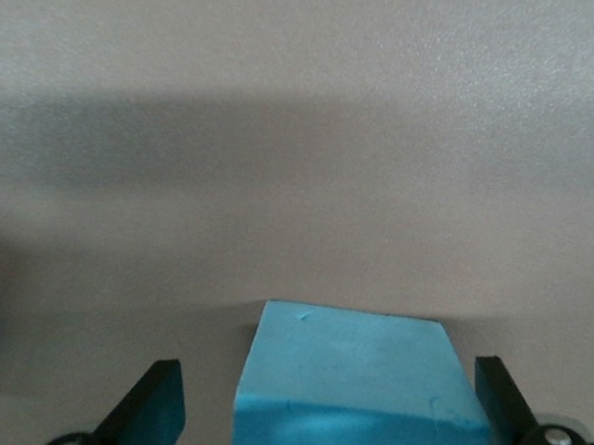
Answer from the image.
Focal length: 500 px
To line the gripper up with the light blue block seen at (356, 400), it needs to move 0.9 centimeters right.
